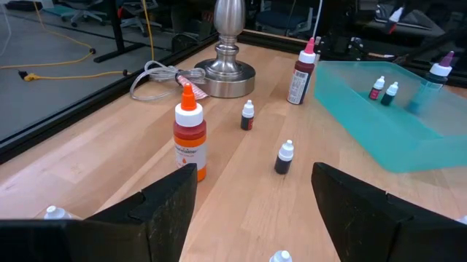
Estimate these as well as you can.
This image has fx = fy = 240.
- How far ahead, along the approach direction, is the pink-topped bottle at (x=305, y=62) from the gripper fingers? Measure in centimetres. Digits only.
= 32.7
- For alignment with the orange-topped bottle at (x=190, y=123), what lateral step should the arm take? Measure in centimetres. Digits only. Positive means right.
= -5.5
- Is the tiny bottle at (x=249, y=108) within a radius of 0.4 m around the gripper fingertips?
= yes
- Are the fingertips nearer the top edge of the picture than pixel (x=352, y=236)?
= yes
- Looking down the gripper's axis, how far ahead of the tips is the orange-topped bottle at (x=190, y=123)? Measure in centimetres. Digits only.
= 12.6
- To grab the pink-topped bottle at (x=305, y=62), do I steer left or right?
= right
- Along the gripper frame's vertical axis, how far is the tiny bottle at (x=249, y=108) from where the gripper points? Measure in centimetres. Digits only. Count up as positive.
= -3.0
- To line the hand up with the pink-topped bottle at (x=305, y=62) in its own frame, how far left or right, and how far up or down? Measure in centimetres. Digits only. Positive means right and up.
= (10.9, 3.2)
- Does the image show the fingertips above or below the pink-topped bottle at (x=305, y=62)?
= below
